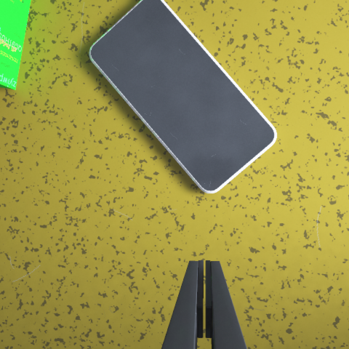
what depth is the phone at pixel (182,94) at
About 9.3in

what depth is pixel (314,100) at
About 9.1in

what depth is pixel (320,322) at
About 9.2in

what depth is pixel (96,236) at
About 10.0in

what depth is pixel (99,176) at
About 10.0in

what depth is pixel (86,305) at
About 10.1in

